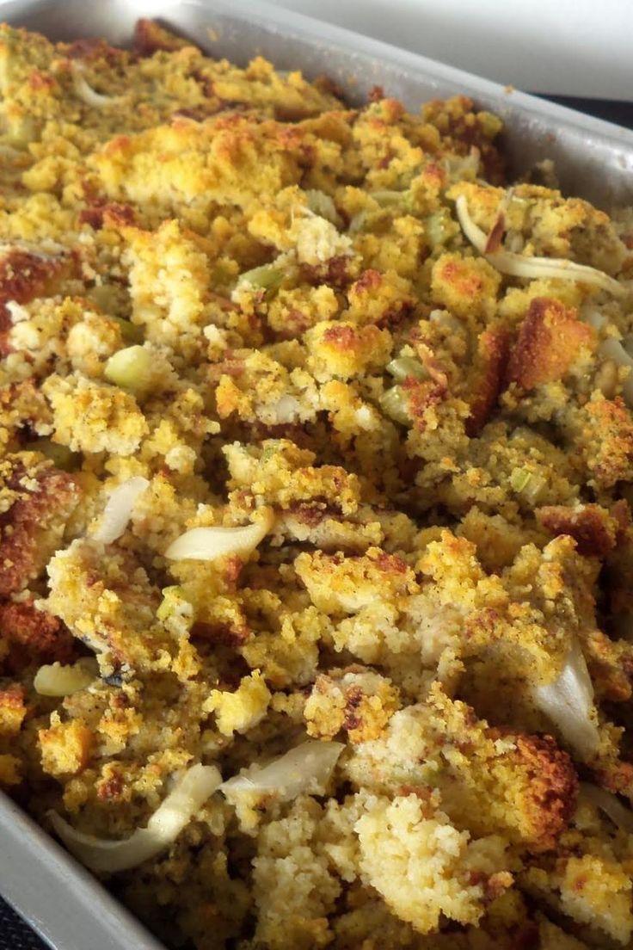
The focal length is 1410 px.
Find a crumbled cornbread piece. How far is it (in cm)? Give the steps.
Pixel: (64, 747)
Edges: (58, 774), (73, 719)
Size in the image = sqrt((73 - 58)^2 + (774 - 719)^2) = 57 px
Real size: about 1.5 cm
Distance from the camera = focal length * real size / size in the image = 1410 * 1.5 / 57 = 37.1 cm
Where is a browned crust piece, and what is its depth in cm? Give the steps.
Pixel: (547, 788)
Edges: (541, 737), (552, 848)
Size in the image = sqrt((552 - 541)^2 + (848 - 737)^2) = 112 px
Real size: about 2.9 cm
Distance from the camera = focal length * real size / size in the image = 1410 * 2.9 / 112 = 36.5 cm
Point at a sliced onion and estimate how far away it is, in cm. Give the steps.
Pixel: (148, 835)
Edges: (78, 858), (220, 780)
Size in the image = sqrt((220 - 78)^2 + (858 - 780)^2) = 162 px
Real size: about 4.2 cm
Distance from the camera = focal length * real size / size in the image = 1410 * 4.2 / 162 = 36.6 cm
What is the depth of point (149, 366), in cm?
44.1
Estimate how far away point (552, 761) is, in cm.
36.5
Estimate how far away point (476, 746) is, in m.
0.367
